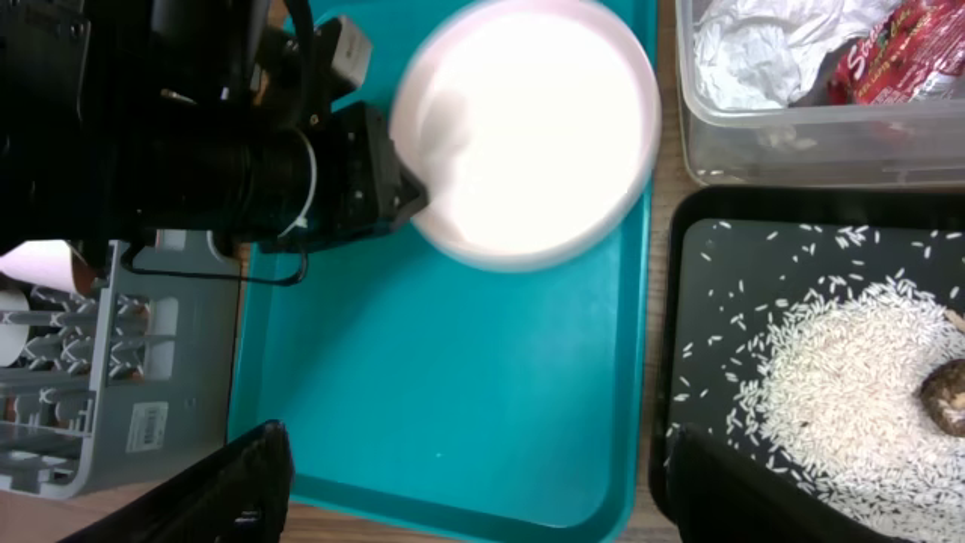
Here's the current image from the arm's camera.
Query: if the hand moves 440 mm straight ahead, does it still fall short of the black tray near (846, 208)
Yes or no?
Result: no
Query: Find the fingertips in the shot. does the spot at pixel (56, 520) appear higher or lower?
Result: lower
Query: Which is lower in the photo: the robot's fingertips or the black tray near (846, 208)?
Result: the robot's fingertips
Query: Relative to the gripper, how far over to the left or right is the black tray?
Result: 207 mm right
